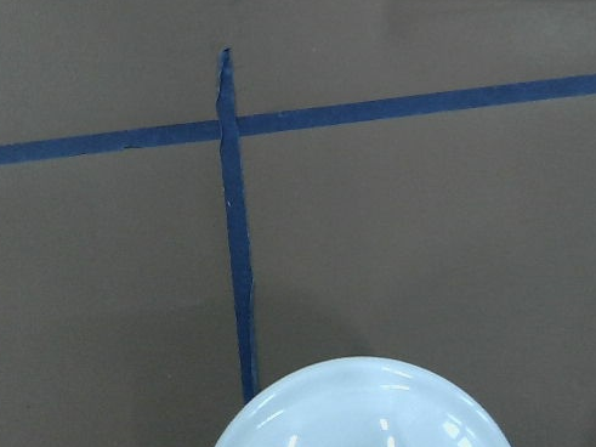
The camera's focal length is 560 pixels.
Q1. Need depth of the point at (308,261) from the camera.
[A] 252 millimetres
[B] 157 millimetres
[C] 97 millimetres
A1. A

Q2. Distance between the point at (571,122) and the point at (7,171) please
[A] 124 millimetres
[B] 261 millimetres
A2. B

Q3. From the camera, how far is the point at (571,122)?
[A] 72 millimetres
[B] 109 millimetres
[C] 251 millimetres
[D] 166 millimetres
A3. C

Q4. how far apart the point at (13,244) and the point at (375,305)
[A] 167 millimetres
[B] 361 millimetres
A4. A

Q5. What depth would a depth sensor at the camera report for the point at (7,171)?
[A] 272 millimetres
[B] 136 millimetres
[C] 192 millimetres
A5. A

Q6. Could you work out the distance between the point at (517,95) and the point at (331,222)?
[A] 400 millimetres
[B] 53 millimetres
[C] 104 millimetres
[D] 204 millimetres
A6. C

